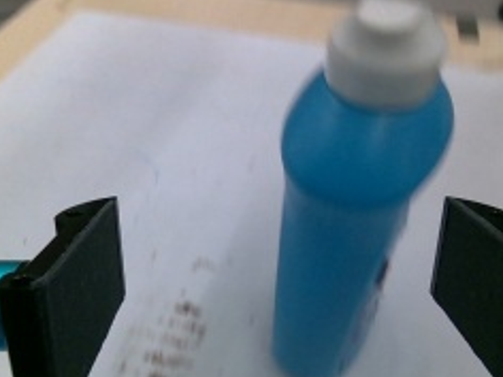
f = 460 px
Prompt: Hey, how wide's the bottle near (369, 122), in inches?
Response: 1.7 in

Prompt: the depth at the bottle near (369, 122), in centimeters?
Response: 13.4 cm

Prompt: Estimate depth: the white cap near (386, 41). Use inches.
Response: 4.9 in

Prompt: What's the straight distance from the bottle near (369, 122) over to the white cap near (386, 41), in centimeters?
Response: 2.2 cm

